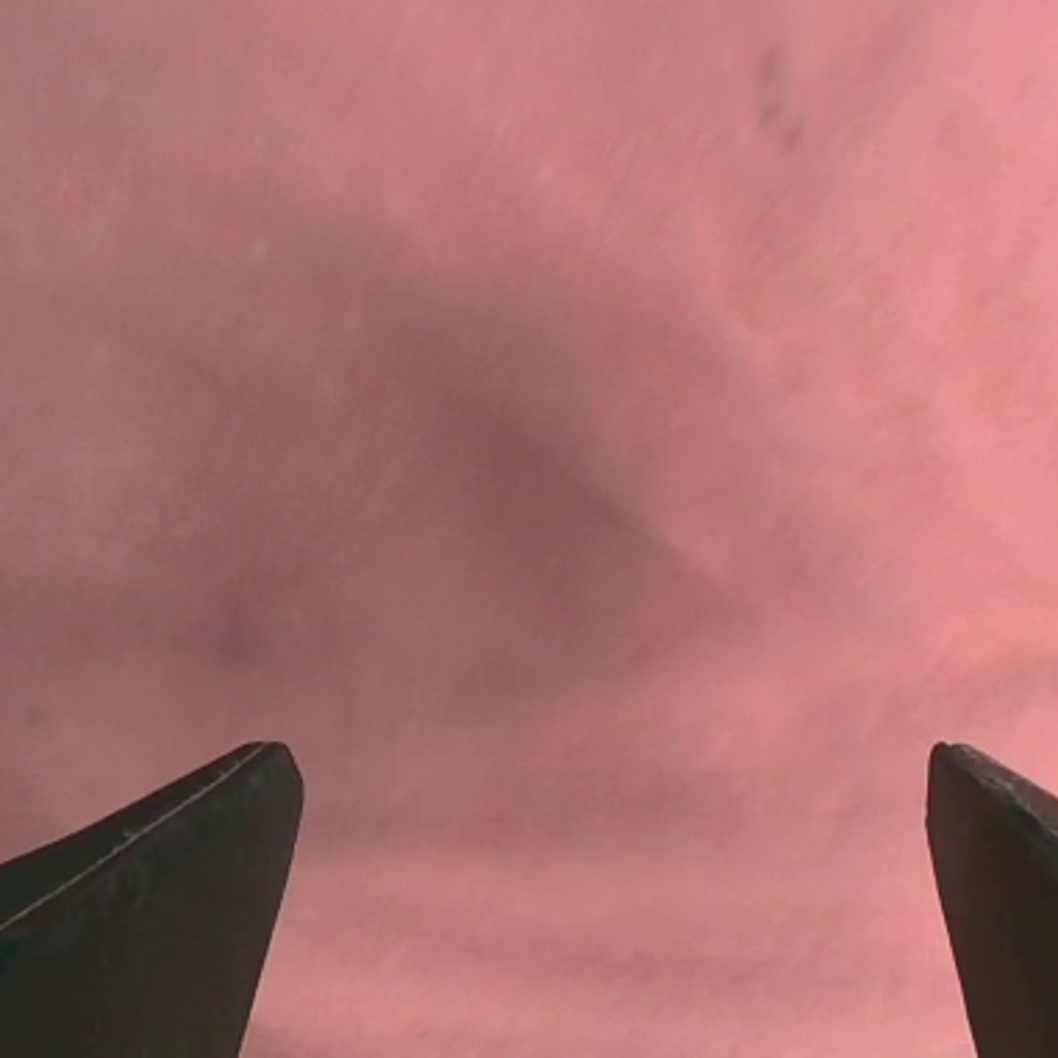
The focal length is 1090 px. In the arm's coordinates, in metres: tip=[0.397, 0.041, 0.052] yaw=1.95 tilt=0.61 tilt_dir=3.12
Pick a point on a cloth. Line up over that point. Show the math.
Cloth: at (623, 376)
Where the gripper would land: (552, 660)
Offset right in the image ≈ 0.012 m
Offset up in the image ≈ 0.048 m
Image right, in the arm's axes = (cos(yaw), sin(yaw)) = (cos(1.95), sin(1.95)) = (-0.370, 0.929)
Image up, in the arm's axes = (-sin(yaw), cos(yaw)) = (-0.929, -0.370)
Move = offset right × image right + offset up × image up = 0.012 × (-0.370, 0.929) + 0.048 × (-0.929, -0.370) = (-0.049, -0.007) m
Goal = tip + move = (0.397, 0.041) + (-0.049, -0.007) = (0.348, 0.034) m
Distance to move = √((-0.049)² + (-0.007)²) = 0.049 m
Already lined up (within 0.02 m)? 0.049 ≥ 0.02, so no
